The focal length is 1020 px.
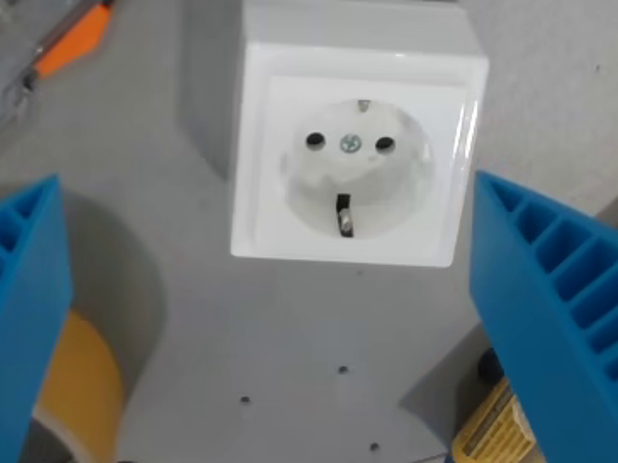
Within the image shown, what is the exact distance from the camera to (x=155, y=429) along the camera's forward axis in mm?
363

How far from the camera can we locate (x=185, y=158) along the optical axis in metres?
0.313

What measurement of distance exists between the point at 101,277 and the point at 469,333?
125 mm

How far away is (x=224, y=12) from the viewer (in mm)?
291

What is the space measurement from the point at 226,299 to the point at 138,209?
0.044 metres

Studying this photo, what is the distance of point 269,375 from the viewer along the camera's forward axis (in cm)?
35.6

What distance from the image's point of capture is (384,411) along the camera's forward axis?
36.6 cm

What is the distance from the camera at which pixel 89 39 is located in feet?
0.898

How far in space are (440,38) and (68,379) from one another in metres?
0.150

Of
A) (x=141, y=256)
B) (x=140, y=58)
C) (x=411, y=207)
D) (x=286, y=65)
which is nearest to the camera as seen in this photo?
(x=286, y=65)

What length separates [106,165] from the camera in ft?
1.024

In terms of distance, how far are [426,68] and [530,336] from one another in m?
0.137

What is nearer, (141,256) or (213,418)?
(141,256)

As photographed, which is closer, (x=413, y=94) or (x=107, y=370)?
(x=413, y=94)

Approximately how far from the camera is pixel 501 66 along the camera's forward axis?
12.05 inches

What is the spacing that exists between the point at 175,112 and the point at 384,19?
7.0 cm

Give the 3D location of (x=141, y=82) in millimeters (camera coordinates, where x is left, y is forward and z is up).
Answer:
(49, 300, 44)

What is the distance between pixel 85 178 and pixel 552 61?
0.145 metres

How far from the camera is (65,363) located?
314 millimetres

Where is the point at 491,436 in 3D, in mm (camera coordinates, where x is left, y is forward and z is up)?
(-58, 336, -66)

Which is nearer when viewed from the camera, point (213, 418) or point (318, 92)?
point (318, 92)

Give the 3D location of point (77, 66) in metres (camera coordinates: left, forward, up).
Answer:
(0.068, 0.296, 0.048)

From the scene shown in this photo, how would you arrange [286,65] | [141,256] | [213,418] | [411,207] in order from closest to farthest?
[286,65], [411,207], [141,256], [213,418]
